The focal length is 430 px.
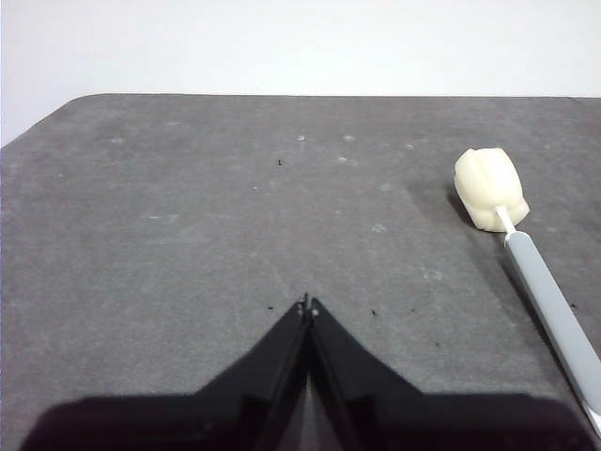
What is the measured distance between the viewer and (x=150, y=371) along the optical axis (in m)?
0.250

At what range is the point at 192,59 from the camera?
0.688 metres

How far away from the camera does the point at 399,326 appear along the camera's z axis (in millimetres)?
286

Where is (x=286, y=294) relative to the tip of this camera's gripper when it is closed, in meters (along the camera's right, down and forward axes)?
(-0.015, 0.023, 0.176)

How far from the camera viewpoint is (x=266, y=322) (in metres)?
0.285

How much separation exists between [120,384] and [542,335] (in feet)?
0.867

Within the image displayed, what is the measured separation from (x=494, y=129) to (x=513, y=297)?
1.200 ft

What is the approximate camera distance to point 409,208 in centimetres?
41.8

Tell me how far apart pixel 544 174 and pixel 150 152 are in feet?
1.506

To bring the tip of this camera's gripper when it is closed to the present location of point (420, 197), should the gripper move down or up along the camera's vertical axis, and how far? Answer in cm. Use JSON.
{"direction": "up", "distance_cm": 5.6}

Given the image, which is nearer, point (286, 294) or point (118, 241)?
point (286, 294)

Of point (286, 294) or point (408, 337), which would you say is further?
point (286, 294)

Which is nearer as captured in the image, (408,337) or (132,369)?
(132,369)

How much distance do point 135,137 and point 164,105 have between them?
0.133 metres

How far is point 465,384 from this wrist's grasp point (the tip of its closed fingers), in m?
0.161

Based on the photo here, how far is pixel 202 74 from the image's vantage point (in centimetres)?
70.0

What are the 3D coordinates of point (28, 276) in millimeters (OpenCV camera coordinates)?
(-208, 38, 319)

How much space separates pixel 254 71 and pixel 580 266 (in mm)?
548

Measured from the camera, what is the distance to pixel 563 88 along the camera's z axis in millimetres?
731

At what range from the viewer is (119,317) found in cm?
28.7

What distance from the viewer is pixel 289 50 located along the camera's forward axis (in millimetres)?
684

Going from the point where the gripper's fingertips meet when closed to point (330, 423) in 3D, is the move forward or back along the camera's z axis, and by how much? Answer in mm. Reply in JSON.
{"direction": "back", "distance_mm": 43}

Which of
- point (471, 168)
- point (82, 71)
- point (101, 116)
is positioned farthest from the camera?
point (82, 71)

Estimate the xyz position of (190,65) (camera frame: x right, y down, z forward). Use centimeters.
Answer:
(-19.0, -26.0, 69.2)

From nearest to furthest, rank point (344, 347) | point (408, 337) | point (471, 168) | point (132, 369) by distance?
point (344, 347)
point (132, 369)
point (408, 337)
point (471, 168)

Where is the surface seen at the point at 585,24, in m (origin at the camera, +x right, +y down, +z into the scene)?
(0.441, -0.320, 0.676)

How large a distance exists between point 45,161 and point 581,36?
80.0 cm
